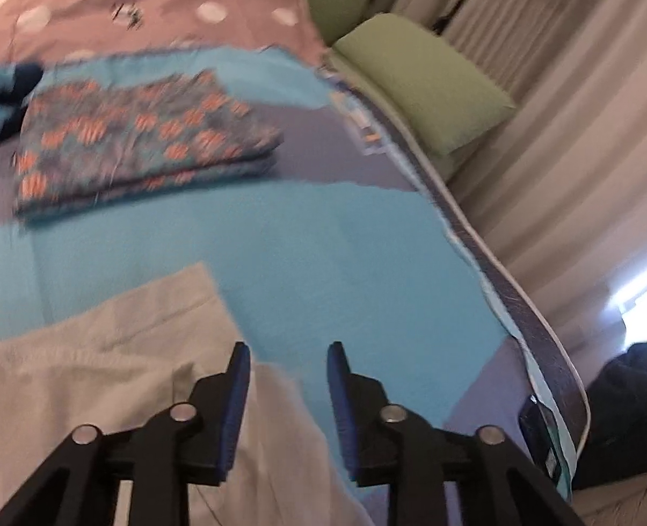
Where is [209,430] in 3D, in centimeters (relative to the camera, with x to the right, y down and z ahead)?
(-2.4, 3.6, 6.2)

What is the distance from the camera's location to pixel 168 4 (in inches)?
19.66

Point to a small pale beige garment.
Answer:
(82,410)

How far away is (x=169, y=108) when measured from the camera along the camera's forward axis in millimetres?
212

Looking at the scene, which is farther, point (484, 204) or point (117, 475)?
point (484, 204)

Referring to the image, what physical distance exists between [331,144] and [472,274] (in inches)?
8.27

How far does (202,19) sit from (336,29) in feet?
1.85

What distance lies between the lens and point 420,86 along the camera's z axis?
783 millimetres

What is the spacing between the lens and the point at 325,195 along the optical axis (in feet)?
0.91

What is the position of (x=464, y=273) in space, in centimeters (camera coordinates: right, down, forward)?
(14.9, 1.1, 32.6)

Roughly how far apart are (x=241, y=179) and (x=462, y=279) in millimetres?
230

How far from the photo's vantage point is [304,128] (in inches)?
13.83

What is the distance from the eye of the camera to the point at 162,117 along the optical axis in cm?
20.5

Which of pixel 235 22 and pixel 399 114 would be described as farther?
pixel 399 114

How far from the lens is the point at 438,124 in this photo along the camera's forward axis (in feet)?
2.48

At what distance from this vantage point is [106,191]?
6.98 inches

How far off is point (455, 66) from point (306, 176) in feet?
2.58

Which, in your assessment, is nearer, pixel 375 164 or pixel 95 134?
pixel 95 134
